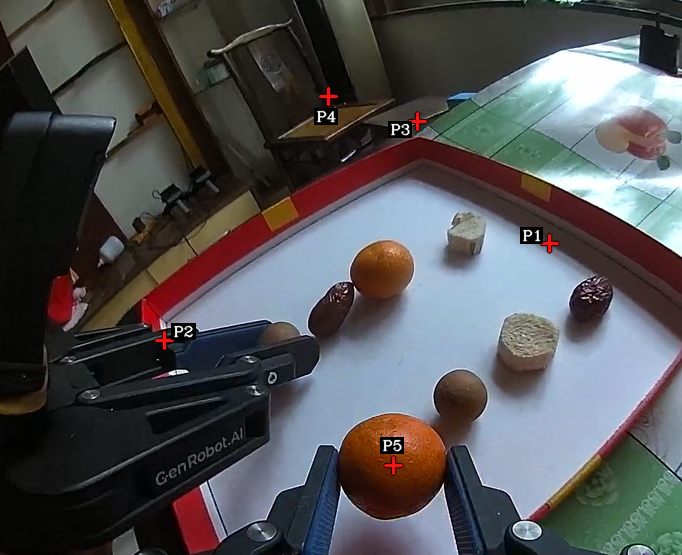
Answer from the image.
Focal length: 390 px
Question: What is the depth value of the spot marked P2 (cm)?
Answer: The camera is 16.5 centimeters from the spot marked P2.

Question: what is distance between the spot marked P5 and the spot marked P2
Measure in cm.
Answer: 12.1 centimeters or so.

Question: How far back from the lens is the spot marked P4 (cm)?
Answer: 177.2 centimeters.

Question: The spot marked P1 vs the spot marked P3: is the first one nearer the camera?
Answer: yes

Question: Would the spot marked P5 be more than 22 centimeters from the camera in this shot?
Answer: no

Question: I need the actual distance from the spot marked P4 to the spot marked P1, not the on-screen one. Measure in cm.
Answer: roughly 180.4 centimeters

